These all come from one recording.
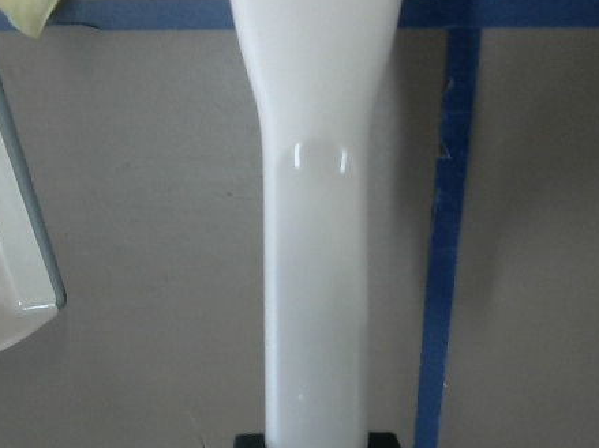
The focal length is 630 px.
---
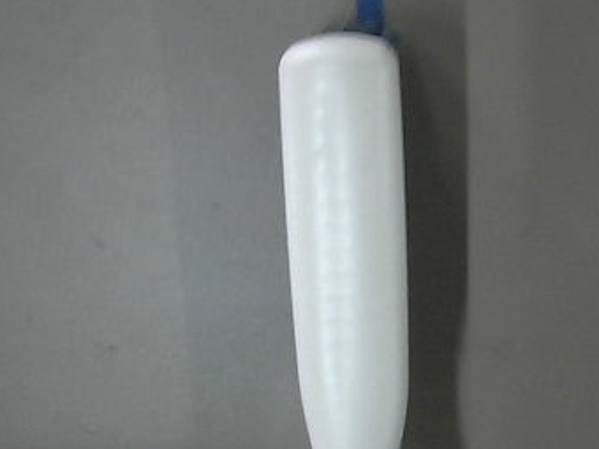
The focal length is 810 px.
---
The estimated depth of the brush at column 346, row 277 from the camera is 10in.
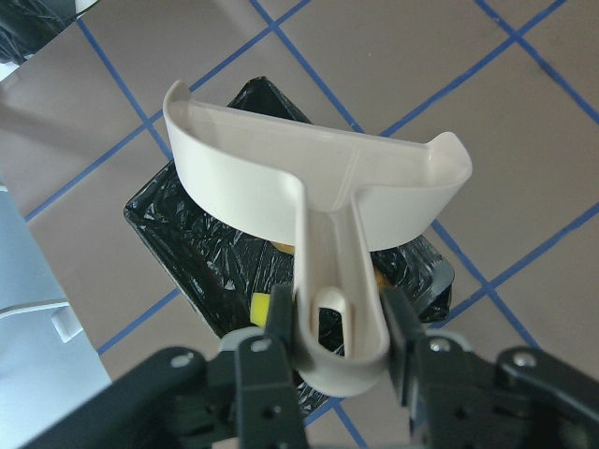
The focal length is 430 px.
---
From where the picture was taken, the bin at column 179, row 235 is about 22in away.
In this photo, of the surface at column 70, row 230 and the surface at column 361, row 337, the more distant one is the surface at column 70, row 230.
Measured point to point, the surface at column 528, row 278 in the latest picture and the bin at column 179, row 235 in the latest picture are 18in apart.
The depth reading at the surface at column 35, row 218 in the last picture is 26in.
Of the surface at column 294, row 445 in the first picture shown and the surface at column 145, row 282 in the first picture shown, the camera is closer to the surface at column 294, row 445 in the first picture shown.
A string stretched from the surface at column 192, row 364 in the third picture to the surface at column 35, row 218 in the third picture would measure 27in.
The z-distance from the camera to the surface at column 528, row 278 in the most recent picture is 21in.
